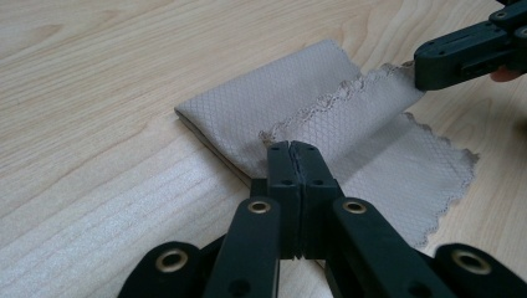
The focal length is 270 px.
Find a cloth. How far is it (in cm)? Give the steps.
Pixel: (375, 145)
Endpoints: (227, 83), (471, 178)
Size in the image = sqrt((471 - 227)^2 + (178 - 83)^2) = 262 px
True size: about 15.8 cm
Distance from the camera = focal length * true size / size in the image = 270 * 15.8 / 262 = 16.3 cm
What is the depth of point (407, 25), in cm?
26.3
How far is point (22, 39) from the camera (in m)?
0.15
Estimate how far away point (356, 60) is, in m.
0.21
